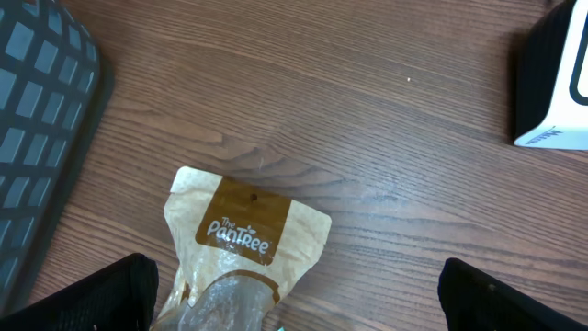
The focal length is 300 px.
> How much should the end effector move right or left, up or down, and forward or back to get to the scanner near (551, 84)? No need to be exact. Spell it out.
Twenty-one centimetres to the right, then three centimetres up, then seventeen centimetres forward
